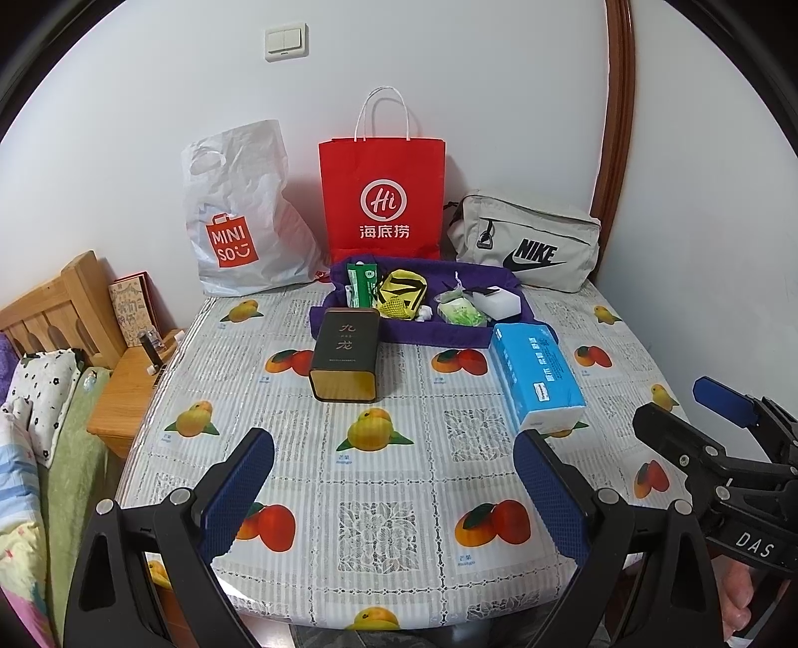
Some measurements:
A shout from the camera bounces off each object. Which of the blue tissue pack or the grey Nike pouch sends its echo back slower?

The grey Nike pouch.

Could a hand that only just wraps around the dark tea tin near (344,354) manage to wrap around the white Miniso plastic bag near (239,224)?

No.

